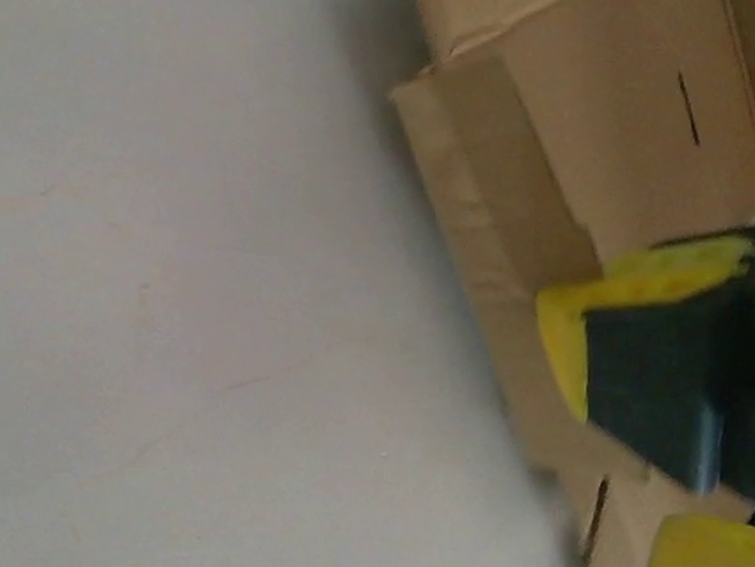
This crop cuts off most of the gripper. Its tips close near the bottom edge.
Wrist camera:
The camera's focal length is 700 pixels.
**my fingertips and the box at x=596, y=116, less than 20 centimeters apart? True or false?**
false

